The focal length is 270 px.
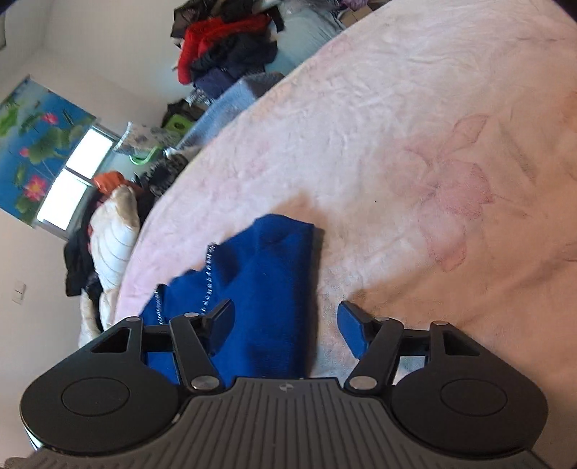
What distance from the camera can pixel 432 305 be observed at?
12.0 cm

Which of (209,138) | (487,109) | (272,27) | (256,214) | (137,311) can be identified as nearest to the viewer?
(487,109)

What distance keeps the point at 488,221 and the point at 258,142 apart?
32.5 centimetres

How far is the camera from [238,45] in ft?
3.816

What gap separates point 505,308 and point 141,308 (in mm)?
553

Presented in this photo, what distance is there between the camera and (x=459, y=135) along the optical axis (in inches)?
5.53

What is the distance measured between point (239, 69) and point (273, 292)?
4.841 feet

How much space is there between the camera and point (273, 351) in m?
0.148

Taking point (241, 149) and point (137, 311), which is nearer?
point (241, 149)

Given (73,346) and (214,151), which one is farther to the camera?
(73,346)

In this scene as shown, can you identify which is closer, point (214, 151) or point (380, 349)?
point (380, 349)

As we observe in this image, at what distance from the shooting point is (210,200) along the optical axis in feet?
1.323

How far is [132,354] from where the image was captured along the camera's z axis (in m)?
0.062

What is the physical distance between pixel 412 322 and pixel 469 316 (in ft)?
0.103

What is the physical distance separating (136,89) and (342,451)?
3.118m

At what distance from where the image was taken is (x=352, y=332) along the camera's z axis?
105 mm

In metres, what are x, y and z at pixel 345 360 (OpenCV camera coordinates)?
(0.035, 0.069, 0.144)

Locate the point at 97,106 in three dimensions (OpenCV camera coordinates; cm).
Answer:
(-188.9, -135.1, 195.0)

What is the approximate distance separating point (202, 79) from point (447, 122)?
5.212 feet

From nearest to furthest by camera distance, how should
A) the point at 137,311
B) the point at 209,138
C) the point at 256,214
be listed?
1. the point at 256,214
2. the point at 137,311
3. the point at 209,138

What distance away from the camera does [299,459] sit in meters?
0.036

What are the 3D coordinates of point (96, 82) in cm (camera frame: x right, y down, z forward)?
(-199.6, -168.5, 192.8)

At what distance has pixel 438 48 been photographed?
0.576 feet
